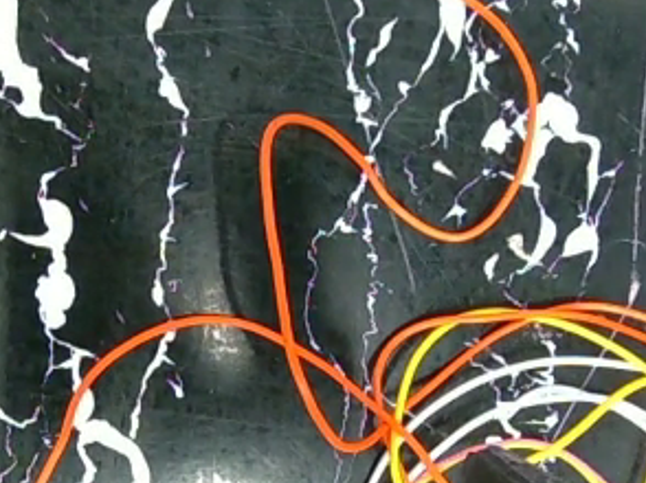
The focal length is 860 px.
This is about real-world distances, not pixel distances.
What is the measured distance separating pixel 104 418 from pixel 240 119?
0.075 metres

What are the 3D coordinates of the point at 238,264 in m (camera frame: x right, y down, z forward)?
(-0.020, 0.005, 0.198)

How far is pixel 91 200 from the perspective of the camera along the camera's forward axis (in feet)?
0.620

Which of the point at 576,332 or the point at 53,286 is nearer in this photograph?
the point at 53,286

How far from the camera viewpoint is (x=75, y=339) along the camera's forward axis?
7.44 inches

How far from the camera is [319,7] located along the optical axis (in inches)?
7.89

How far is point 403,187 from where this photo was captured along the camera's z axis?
207 mm

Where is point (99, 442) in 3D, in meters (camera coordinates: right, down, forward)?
(-0.052, 0.046, 0.191)

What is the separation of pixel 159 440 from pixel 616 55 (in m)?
0.143

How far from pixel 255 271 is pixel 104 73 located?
5.5 cm

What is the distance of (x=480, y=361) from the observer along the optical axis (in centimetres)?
21.4

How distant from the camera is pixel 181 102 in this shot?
0.634ft

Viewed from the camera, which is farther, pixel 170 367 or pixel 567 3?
pixel 567 3

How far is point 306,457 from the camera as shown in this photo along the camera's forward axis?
204 mm

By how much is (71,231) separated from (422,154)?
8.3 cm

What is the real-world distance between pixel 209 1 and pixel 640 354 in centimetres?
13.7

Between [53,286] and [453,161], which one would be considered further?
[453,161]

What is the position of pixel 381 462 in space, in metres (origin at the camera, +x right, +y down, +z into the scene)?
(0.014, 0.054, 0.208)

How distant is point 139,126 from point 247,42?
0.099 ft

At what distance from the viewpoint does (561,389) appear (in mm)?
218

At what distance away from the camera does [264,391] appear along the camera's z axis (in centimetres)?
20.1
